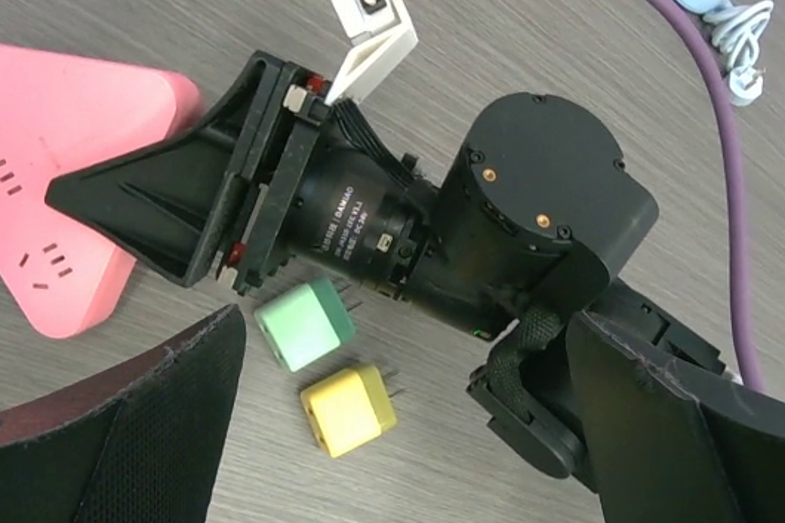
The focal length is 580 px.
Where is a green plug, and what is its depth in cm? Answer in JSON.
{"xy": [307, 322], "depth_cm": 32.8}
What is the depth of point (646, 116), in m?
0.526
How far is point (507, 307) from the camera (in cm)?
23.6
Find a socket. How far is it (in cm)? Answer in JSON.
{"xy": [36, 116], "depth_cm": 25.2}
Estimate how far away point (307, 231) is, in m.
0.246
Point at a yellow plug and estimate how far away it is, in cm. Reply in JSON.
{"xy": [350, 408], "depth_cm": 33.5}
